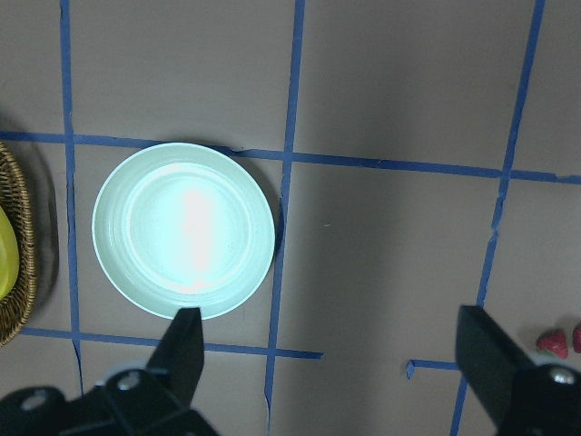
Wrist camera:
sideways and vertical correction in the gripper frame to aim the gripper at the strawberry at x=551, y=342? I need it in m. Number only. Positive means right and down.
[0.276, 0.174]

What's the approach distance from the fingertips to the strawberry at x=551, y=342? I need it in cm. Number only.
30.9

